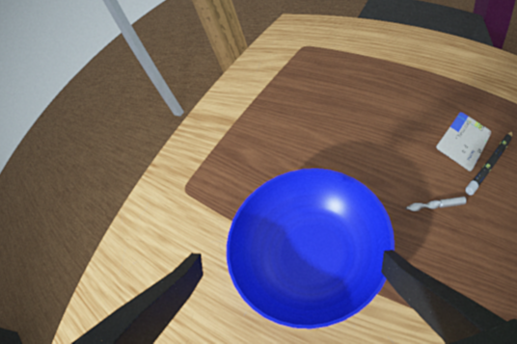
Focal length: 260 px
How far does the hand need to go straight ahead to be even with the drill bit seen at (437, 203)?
Roughly 3.7 in ahead of the tips.

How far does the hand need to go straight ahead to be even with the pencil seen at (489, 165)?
Roughly 4.0 in ahead of the tips.

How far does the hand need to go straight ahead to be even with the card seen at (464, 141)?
Roughly 5.4 in ahead of the tips.

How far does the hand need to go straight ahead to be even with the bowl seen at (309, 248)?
Roughly 4.0 in ahead of the tips.

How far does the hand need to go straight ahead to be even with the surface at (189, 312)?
Roughly 3.3 in ahead of the tips.

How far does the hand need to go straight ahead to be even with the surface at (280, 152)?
Roughly 7.3 in ahead of the tips.

